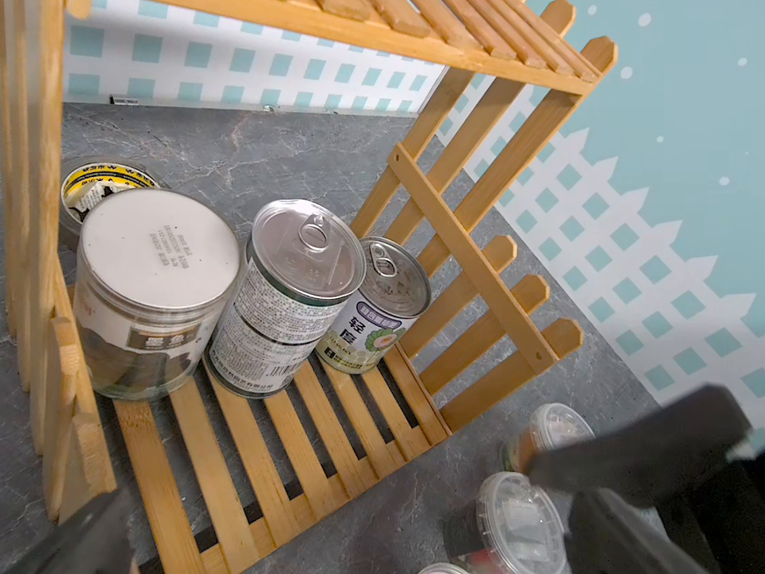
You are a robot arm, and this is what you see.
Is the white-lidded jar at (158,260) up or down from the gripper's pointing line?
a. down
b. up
a
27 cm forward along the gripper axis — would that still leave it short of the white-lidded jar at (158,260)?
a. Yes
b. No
b
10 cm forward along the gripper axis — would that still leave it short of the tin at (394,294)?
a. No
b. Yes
b
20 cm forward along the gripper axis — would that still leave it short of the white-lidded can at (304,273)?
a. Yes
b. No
b
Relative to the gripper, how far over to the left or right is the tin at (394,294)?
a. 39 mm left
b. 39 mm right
b
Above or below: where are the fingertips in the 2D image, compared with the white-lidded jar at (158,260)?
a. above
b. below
b
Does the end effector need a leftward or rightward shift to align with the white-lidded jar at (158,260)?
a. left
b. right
a
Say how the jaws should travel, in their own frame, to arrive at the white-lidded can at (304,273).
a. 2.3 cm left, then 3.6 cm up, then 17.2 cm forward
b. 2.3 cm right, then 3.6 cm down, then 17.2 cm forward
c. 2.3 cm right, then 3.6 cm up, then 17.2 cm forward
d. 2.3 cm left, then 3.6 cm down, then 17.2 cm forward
d
